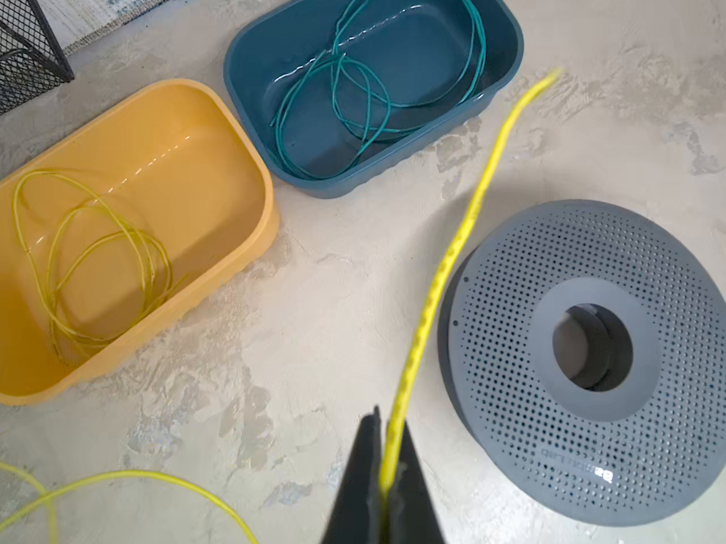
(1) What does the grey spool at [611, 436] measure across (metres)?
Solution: ~0.197 metres.
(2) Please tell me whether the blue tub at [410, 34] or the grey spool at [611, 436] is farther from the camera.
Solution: The blue tub.
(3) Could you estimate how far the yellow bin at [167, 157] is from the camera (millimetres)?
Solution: ~371 millimetres.
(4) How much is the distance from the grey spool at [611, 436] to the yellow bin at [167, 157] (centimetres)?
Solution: ~42.3 centimetres.
